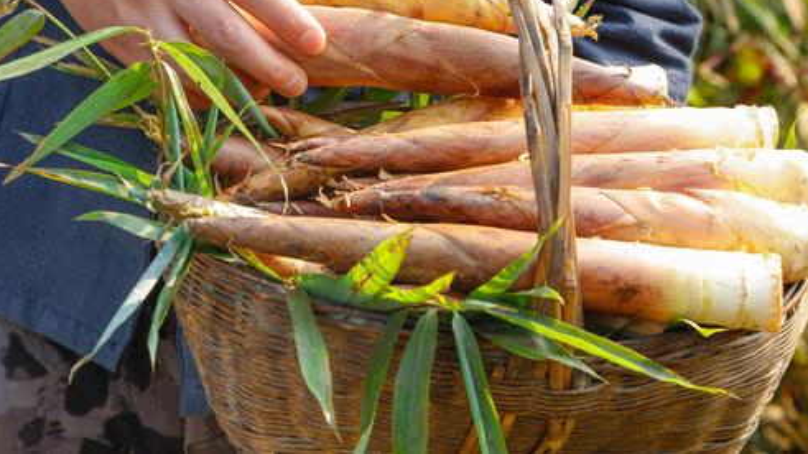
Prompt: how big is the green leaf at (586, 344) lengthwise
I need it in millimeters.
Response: I'd say 127mm.

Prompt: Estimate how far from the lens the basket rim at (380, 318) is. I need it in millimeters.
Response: I'd say 998mm.

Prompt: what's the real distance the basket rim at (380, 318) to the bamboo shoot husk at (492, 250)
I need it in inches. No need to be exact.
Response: My estimate is 3in.

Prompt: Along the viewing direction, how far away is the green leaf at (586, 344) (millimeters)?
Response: About 967mm from the camera.

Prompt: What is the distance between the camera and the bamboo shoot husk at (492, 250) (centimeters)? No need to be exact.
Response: Roughly 102cm from the viewpoint.

